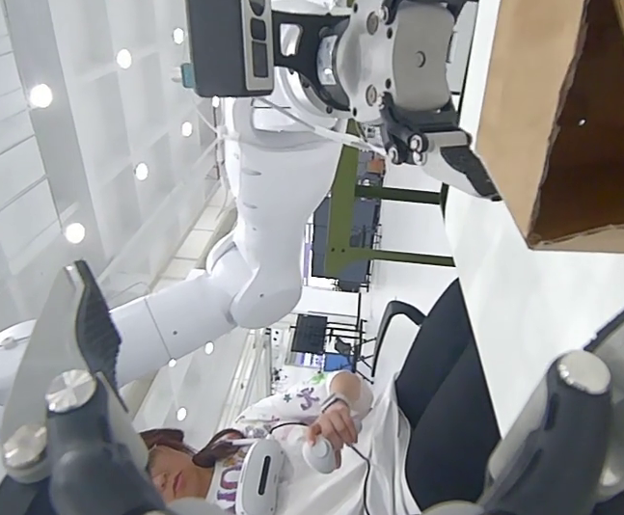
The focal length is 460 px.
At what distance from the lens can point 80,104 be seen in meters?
4.96

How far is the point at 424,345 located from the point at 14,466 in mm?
828

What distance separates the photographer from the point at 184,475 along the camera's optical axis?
969 mm

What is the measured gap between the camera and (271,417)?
41.33 inches

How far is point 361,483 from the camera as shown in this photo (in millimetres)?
899

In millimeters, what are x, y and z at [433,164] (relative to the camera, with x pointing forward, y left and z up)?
(233, -63, 50)

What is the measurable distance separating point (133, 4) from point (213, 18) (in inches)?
248.52

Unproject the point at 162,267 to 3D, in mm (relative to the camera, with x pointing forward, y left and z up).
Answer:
(6505, 2066, -102)

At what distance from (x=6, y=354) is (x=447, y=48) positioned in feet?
1.74

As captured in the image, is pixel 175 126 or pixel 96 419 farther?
pixel 175 126

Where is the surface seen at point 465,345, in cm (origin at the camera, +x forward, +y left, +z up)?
(75.9, -25.6, -14.5)

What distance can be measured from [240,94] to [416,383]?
0.76 meters

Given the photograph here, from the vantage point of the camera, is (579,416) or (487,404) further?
(487,404)

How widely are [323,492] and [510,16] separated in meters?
0.92

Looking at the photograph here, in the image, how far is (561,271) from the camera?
0.907 ft

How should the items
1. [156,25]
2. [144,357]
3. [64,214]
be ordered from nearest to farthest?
[144,357]
[64,214]
[156,25]

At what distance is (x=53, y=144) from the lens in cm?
497.7

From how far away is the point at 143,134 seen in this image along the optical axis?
5963 mm

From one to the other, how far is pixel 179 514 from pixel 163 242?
6.79 meters

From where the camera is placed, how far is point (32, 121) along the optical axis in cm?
480.7

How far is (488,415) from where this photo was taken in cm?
65.5

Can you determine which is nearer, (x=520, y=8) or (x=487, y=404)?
(x=520, y=8)

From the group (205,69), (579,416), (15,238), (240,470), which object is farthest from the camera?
(15,238)
